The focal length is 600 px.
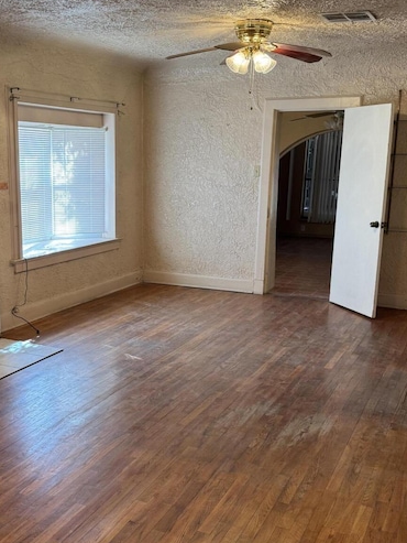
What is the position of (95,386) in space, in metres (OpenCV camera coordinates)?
(-0.73, 0.77, 3.97)

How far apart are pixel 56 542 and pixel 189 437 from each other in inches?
43.7

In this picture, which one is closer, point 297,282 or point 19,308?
point 19,308

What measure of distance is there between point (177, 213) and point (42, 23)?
2994 millimetres

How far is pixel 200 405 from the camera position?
3714 mm

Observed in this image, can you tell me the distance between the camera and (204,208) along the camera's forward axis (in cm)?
703

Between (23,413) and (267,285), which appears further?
(267,285)

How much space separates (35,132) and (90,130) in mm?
896

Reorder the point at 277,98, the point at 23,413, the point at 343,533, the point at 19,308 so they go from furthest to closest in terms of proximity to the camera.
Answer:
the point at 277,98, the point at 19,308, the point at 23,413, the point at 343,533

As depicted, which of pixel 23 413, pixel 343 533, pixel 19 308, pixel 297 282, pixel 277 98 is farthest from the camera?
pixel 297 282

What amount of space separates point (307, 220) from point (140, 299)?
612cm

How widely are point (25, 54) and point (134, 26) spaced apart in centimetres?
108

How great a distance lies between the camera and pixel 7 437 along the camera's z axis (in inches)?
125

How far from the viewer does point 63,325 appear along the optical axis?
17.7ft

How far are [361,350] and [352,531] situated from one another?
8.41 ft

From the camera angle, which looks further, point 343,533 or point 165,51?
point 165,51

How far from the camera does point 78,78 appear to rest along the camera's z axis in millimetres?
5834

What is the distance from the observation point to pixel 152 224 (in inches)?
288

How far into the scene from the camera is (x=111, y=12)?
4.25 m

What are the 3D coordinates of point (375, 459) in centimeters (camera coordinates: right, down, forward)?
(88, 97, 314)

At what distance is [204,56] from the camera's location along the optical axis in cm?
593

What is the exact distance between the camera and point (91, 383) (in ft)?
13.2

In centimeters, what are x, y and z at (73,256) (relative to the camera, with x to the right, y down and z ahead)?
(-132, -16, 598)
